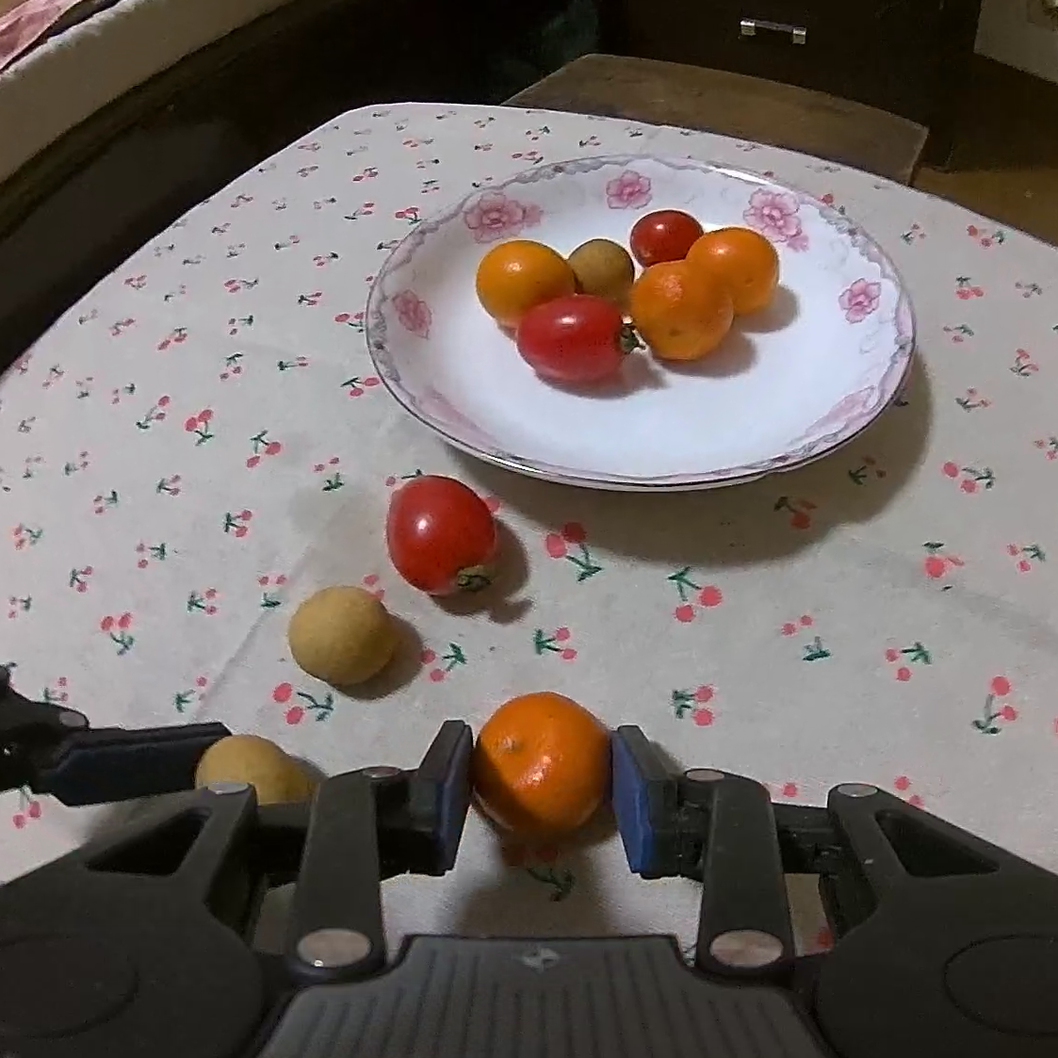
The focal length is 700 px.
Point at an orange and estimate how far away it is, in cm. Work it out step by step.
Position in the image: (540, 767)
Opposite edges: (540, 692), (540, 839)
Span in the image = 839 - 692 = 147 px
Real span ≈ 3.1 cm
Distance = focal length * real span / span in the image = 700 * 3.1 / 147 = 14.8 cm
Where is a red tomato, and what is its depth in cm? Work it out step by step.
Position in the image: (440, 529)
Opposite edges: (441, 477), (441, 594)
Span in the image = 594 - 477 = 117 px
Real span ≈ 3.3 cm
Distance = focal length * real span / span in the image = 700 * 3.3 / 117 = 19.7 cm
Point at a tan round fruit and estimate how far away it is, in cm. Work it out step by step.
Position in the image: (341, 635)
Opposite edges: (311, 596), (371, 676)
Span in the image = sqrt((371 - 311)^2 + (676 - 596)^2) = 100 px
Real span ≈ 2.7 cm
Distance = focal length * real span / span in the image = 700 * 2.7 / 100 = 18.9 cm
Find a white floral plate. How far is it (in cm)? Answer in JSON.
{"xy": [806, 371], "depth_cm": 22.3}
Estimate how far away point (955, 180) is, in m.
0.781
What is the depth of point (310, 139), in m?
0.395
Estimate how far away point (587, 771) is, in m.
0.136
